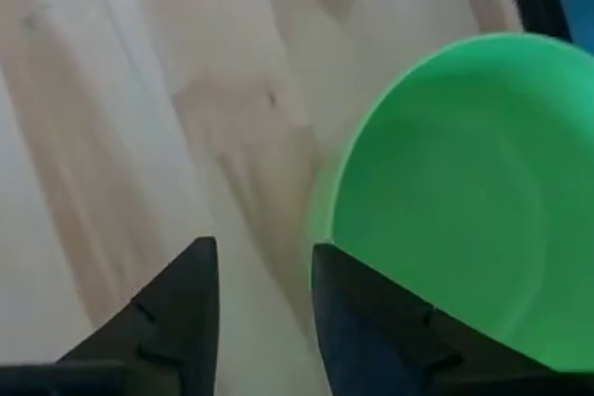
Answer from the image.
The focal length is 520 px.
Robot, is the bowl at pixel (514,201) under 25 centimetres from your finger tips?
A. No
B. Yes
B
